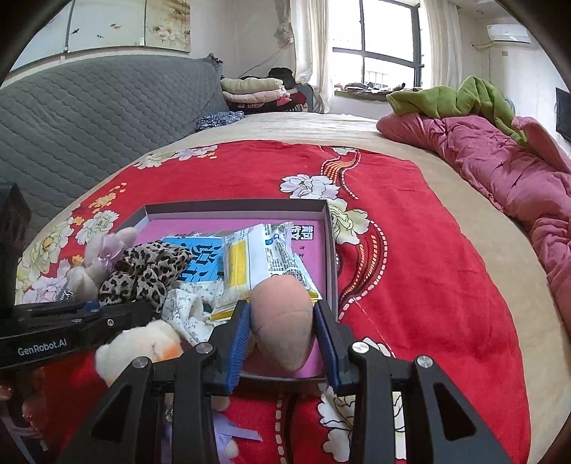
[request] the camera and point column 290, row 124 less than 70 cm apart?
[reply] No
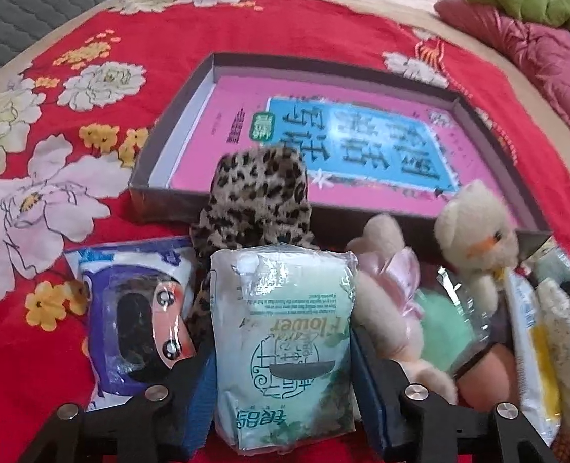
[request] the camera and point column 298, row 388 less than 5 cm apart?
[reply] No
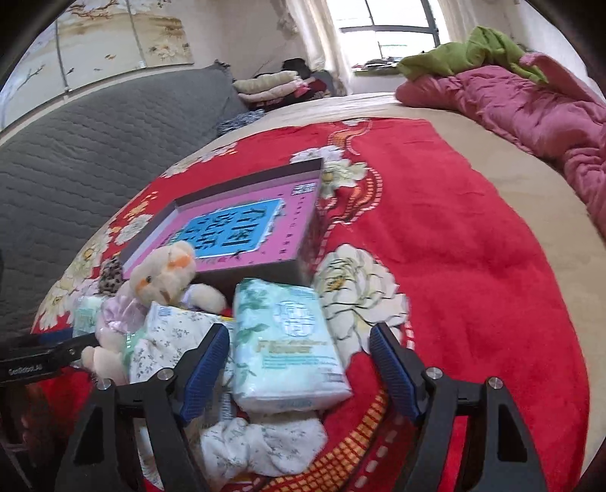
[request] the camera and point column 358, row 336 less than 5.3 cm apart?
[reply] No
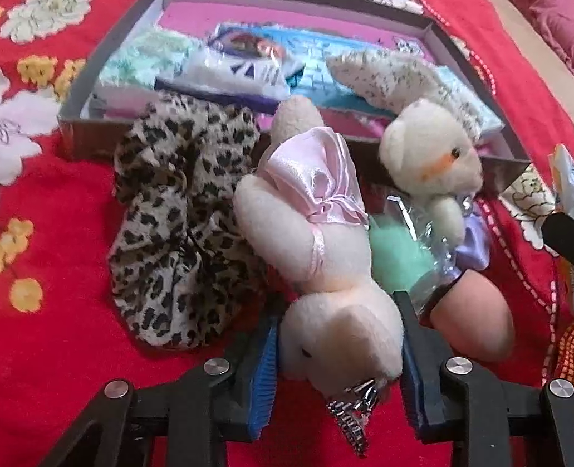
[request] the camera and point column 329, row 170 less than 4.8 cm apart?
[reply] No
